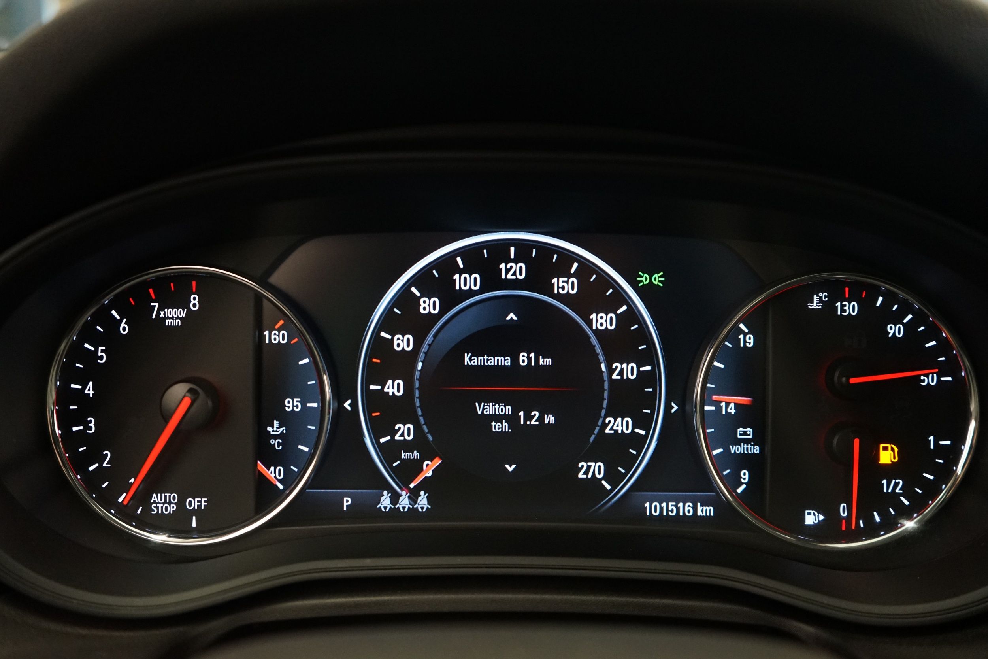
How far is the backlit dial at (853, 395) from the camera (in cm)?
30.5
